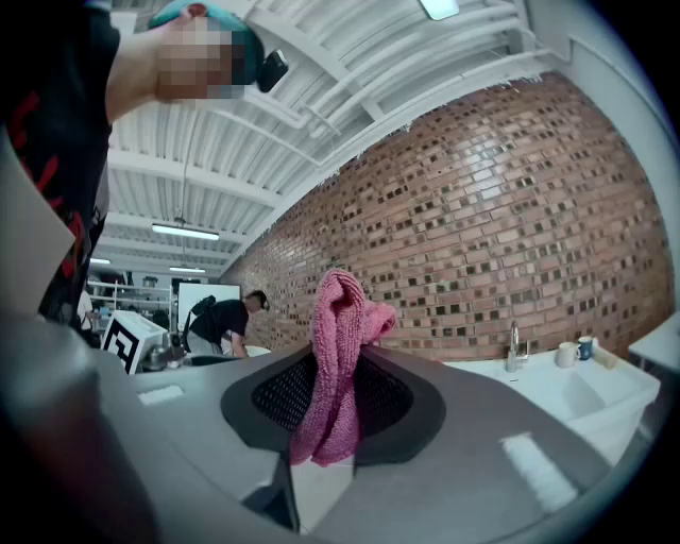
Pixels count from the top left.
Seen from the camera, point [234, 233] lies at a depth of 3.14 m.
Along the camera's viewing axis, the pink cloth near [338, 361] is 0.09 m out.
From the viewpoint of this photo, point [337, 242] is 1.35 m away.
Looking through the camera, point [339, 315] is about 0.09 m away.
